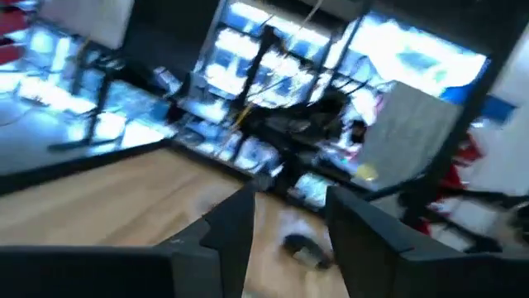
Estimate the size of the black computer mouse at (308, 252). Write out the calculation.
Real size ~ 9.8 cm
Opposite edges: (285, 237), (330, 266)
Size in pixels = sqrt((330 - 285)**2 + (266 - 237)**2) = 54 px
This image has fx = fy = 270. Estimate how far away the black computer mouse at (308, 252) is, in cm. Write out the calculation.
Depth = focal length * real size / size in pixels = 270 * 9.8 / 54 = 49.0 cm
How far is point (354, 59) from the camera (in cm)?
256.2
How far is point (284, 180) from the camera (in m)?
0.775
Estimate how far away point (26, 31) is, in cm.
248.4
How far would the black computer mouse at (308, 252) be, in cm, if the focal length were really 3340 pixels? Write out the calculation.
Depth = focal length * real size / size in pixels = 3340 * 9.8 / 54 = 606.1 cm
